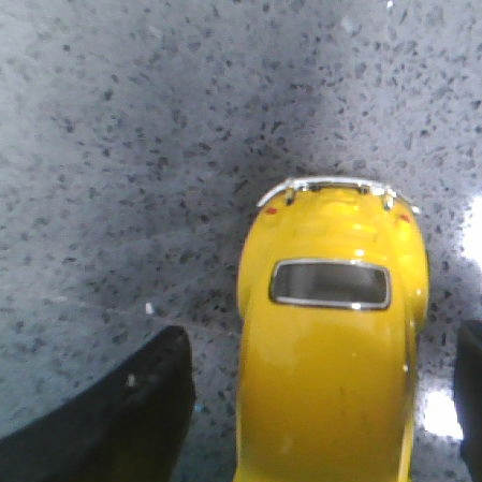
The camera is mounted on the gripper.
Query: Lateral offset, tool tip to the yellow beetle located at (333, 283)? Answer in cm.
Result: right 0.4
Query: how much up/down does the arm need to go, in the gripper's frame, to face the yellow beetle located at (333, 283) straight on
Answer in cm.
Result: up 2.2
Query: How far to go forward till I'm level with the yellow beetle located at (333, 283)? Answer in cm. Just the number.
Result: 0.5
